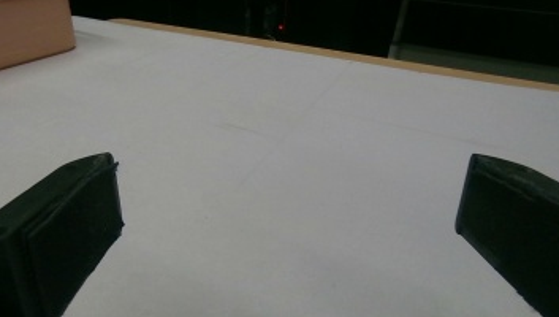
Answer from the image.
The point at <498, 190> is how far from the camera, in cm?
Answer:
7.7 cm.
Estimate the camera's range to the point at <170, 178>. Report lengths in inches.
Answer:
8.5 in.
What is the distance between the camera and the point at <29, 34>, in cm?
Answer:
36.6 cm.
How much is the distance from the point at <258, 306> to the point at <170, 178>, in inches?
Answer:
4.2 in.
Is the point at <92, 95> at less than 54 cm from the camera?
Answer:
Yep.
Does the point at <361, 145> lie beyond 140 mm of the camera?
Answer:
Yep.
